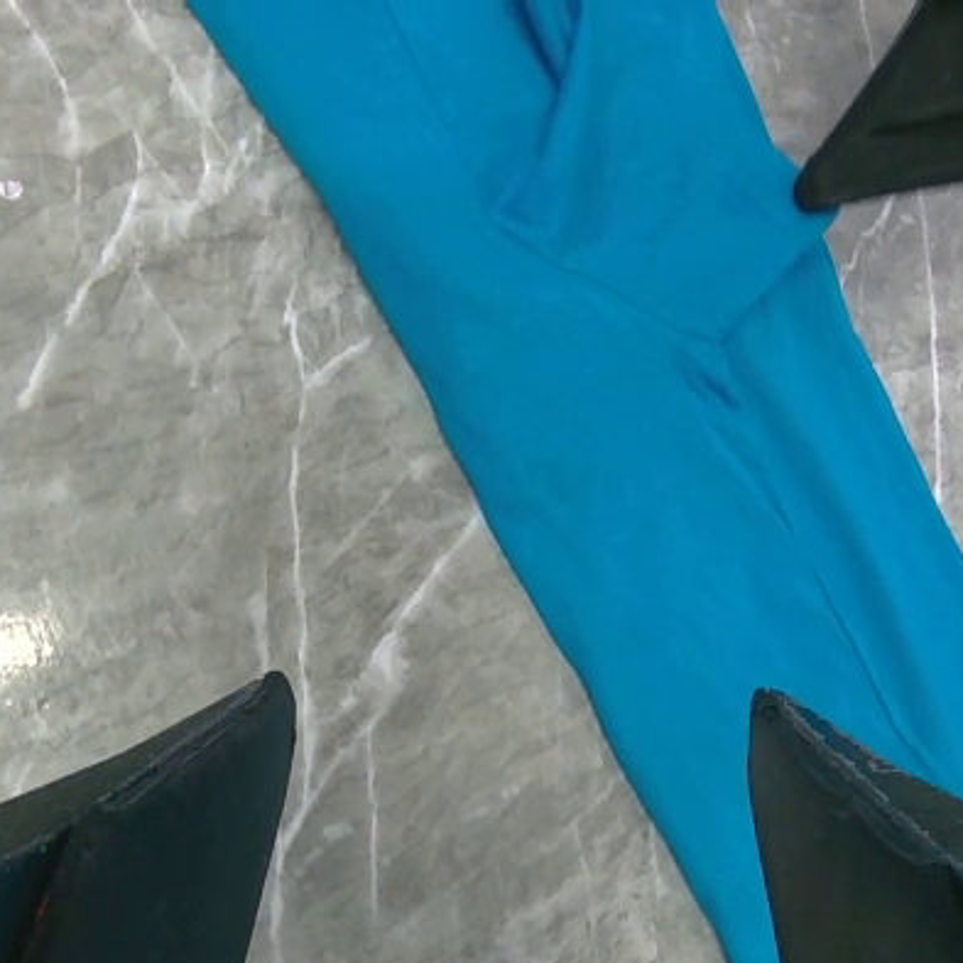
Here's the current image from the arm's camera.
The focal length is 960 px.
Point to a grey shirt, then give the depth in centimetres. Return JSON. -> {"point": null, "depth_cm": null}
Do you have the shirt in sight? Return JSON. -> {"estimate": true}
